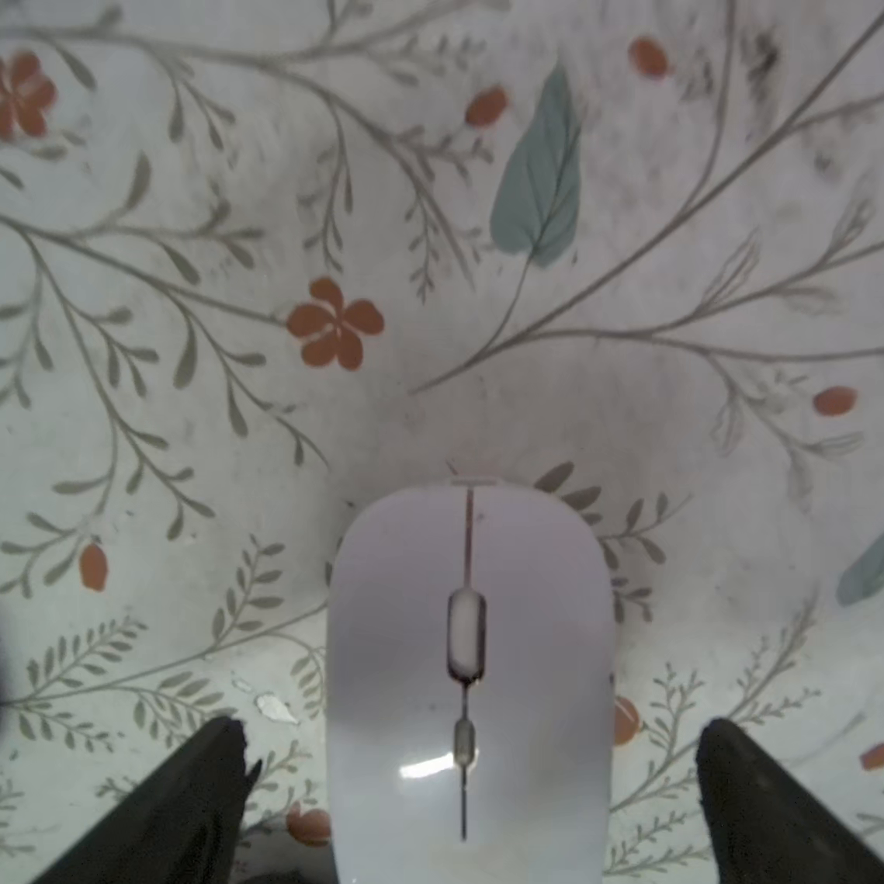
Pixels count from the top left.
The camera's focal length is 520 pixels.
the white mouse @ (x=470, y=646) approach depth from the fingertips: 0.8 centimeters
